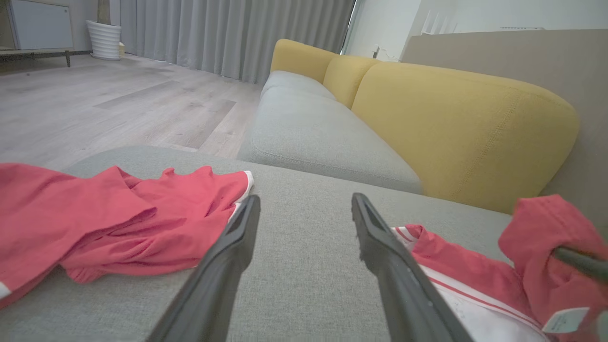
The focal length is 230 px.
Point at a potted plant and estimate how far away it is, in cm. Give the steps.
Pixel: (104, 32)
Edge pixels: (89, 30), (120, 30)
Size in pixels = 120 - 89 = 31 px
Actual size ≈ 30.9 cm
Distance from the camera = focal length × actual size / size in pixels = 230 × 30.9 / 31 = 229.3 cm
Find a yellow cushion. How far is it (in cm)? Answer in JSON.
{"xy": [349, 67], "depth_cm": 183.0}
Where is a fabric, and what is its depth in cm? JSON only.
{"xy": [309, 137], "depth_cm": 70.0}
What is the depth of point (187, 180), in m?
0.329
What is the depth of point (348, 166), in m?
0.646
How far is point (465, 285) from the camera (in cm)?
24.6
